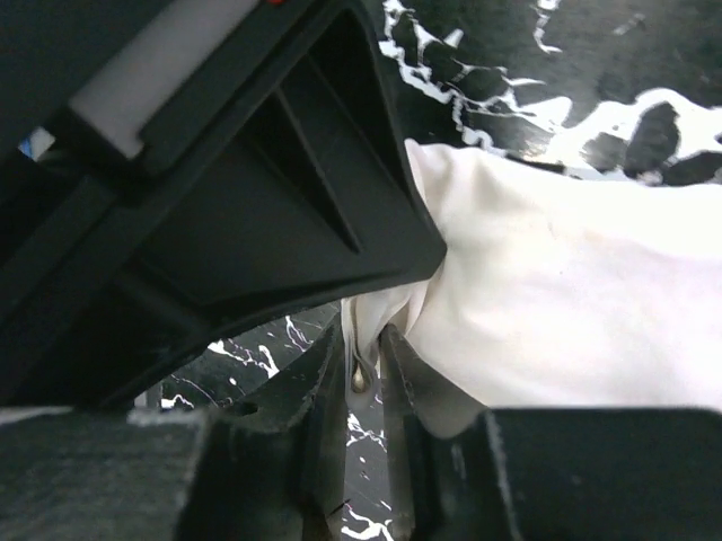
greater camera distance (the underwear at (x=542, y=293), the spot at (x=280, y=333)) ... spot at (x=280, y=333)
